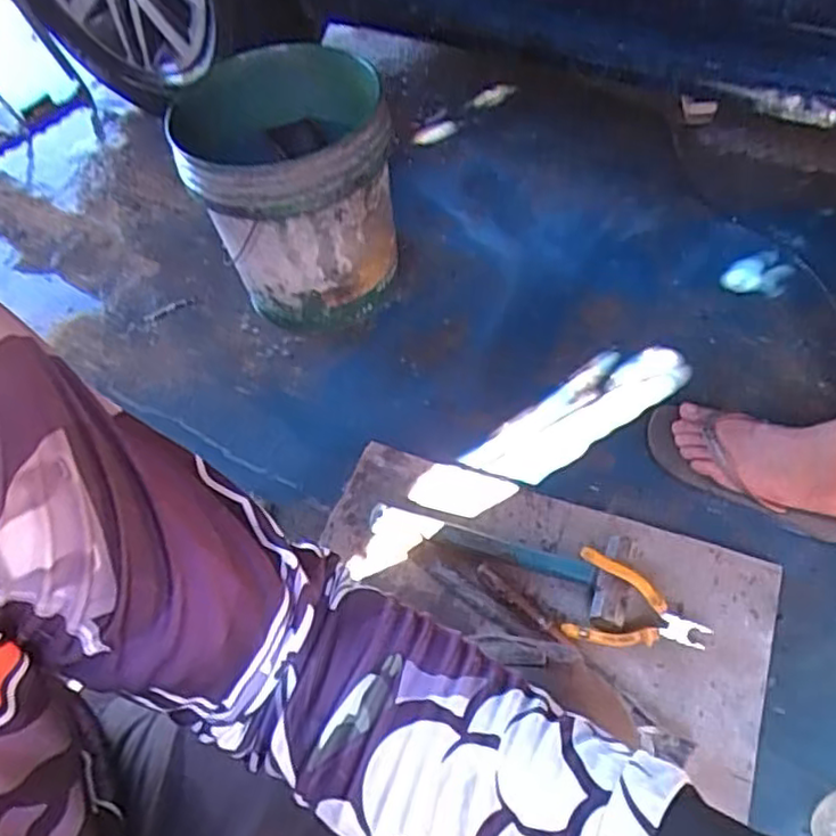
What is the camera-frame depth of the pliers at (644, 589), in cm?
81.8
